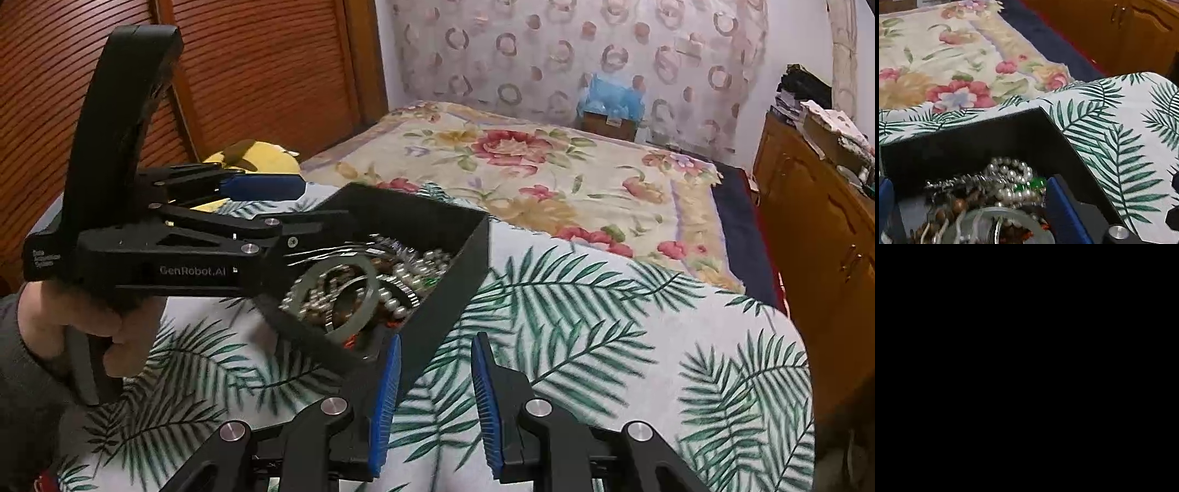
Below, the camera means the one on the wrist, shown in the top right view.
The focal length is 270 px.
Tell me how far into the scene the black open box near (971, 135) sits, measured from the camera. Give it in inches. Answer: 7.5
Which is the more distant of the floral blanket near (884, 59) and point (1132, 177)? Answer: floral blanket near (884, 59)
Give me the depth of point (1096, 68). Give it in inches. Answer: 37.9
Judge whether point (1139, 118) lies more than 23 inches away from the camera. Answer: No
